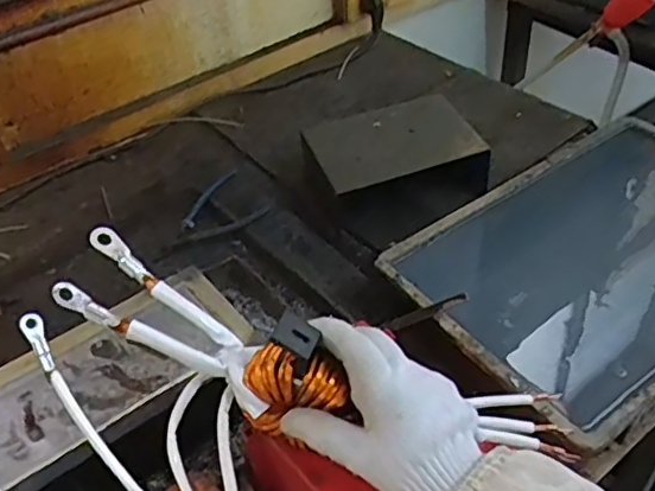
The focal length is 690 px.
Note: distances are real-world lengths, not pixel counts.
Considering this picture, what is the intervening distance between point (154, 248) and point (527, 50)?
953 mm

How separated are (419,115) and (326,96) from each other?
12.09 inches

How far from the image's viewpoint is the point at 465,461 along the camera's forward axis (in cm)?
43.5

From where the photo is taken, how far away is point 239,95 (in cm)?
112.7

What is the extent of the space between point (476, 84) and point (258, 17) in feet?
1.205

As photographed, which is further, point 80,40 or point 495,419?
point 80,40

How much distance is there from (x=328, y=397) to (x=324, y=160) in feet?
1.436

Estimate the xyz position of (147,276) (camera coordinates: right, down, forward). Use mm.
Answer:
(-128, 22, 496)

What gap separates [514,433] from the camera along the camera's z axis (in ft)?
1.680

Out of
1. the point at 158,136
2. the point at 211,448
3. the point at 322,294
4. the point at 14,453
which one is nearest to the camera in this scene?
the point at 211,448

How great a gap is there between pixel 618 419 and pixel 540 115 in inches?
22.22

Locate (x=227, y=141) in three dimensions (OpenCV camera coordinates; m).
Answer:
(-0.149, -0.155, 1.031)

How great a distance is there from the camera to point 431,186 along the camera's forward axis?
86.0 centimetres

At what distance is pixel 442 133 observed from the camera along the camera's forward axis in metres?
0.866

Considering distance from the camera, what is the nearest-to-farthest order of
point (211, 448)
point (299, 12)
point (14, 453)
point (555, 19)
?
point (211, 448) → point (14, 453) → point (299, 12) → point (555, 19)

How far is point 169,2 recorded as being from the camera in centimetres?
102.1

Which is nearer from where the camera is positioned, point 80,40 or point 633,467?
point 80,40

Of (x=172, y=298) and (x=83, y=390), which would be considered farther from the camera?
(x=83, y=390)

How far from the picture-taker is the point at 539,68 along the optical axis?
1.438 metres

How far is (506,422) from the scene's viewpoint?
0.513 meters

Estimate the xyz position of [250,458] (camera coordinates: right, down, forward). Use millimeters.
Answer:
(-62, 173, 562)

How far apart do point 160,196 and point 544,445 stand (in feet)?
2.130

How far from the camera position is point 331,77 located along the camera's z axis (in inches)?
46.18
